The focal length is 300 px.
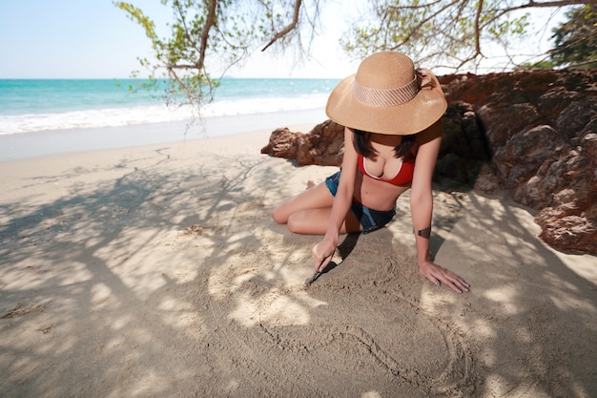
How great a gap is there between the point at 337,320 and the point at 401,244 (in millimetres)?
1088

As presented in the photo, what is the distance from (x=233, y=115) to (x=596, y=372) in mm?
14225

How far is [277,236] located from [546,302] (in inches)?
79.2

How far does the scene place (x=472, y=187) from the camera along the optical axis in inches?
146

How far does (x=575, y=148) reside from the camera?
2.91 m

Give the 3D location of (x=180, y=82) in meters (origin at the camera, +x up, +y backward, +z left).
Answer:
(1.95, -5.04, 1.97)

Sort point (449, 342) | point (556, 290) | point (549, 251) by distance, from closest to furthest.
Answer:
1. point (449, 342)
2. point (556, 290)
3. point (549, 251)

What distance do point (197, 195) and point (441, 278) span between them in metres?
3.05

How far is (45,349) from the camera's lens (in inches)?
64.9

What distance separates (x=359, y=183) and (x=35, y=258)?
2.85m

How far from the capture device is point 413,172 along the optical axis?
7.39ft

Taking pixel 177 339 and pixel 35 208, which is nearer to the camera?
pixel 177 339

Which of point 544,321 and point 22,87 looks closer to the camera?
point 544,321

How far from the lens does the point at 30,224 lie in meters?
3.19

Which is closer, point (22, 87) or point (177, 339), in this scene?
point (177, 339)

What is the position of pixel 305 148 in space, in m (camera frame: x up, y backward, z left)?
(0.85, -5.04, -0.12)

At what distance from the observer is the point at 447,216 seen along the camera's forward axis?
3.10 m

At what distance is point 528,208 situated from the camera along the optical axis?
3115 mm

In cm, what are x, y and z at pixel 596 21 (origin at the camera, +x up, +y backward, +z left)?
(256, -433, -429)

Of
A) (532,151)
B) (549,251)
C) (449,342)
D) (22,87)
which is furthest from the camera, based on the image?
(22,87)

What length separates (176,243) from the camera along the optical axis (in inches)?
108

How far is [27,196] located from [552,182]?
20.1 ft

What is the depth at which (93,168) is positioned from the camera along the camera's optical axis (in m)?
5.22
